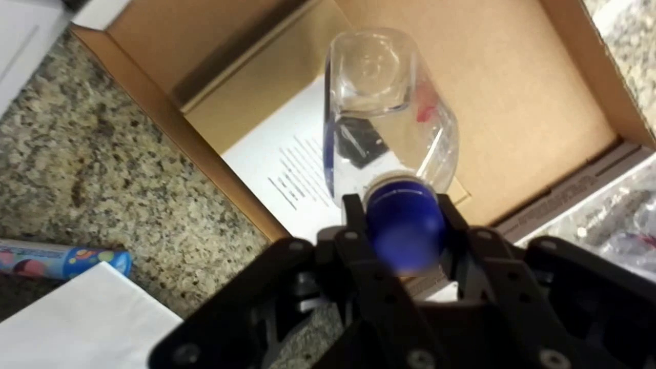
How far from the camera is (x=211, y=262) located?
0.420 meters

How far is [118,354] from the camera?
12.39 inches

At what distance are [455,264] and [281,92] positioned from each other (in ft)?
0.786

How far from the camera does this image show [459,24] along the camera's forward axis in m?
0.338

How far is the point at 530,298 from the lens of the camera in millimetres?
90

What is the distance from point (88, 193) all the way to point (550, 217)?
1.547ft

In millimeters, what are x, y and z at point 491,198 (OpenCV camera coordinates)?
(169, 13, 393)

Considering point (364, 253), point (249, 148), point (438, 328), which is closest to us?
point (438, 328)

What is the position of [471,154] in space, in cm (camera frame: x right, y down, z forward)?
(14.2, -3.1, 37.7)

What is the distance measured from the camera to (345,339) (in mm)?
86

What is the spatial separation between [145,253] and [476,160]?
36.7 cm

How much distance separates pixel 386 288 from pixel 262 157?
27.3 cm

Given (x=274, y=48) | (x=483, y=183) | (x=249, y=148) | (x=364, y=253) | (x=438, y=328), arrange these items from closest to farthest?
(x=438, y=328) → (x=364, y=253) → (x=274, y=48) → (x=249, y=148) → (x=483, y=183)

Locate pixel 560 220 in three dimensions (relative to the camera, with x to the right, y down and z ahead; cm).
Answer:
(24.4, 3.7, 39.8)

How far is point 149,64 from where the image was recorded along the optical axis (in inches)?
13.52

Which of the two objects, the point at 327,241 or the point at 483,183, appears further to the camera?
the point at 483,183

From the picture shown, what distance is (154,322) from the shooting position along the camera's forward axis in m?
0.361

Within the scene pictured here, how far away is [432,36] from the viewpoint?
34.1cm

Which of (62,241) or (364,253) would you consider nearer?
(364,253)

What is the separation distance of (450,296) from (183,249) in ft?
0.971

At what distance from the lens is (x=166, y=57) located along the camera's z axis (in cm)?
34.2

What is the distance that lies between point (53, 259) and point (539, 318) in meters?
0.445
